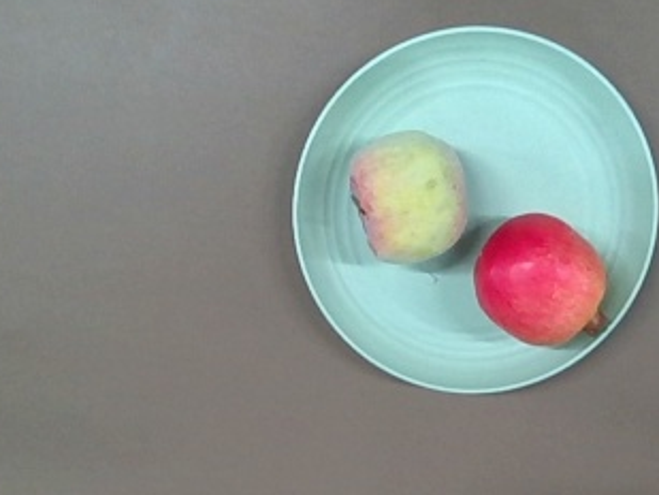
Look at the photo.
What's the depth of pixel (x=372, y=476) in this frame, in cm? 56 cm.
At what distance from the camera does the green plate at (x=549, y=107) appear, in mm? 520 mm.
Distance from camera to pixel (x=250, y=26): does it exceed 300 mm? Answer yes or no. Yes.
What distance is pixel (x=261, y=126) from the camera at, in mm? 556 mm.
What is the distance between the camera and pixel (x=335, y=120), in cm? 53 cm.
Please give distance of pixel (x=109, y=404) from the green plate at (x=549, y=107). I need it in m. 0.36 m.
